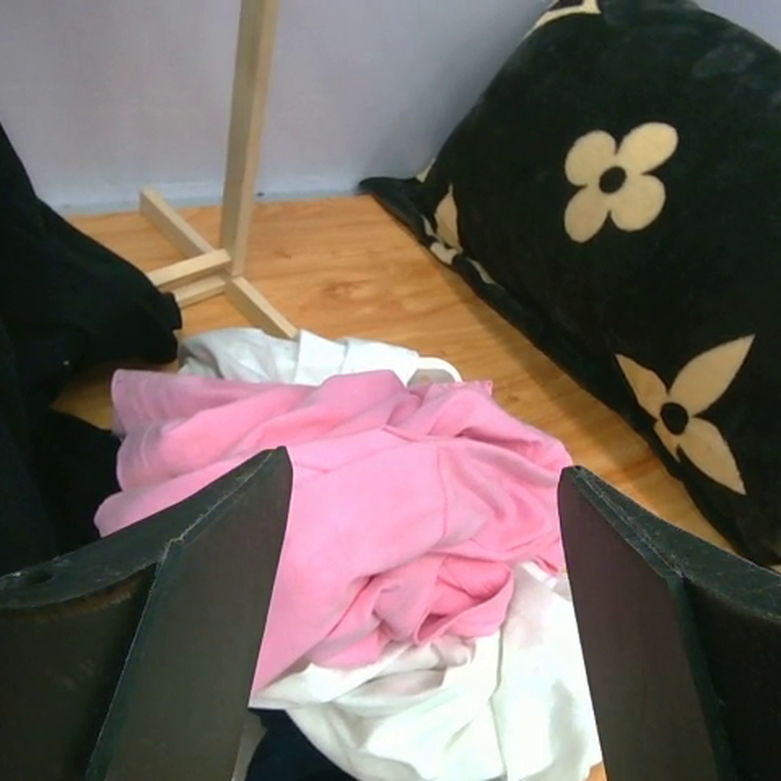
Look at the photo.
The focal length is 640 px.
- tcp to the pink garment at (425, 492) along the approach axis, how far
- Roughly 0.072 metres
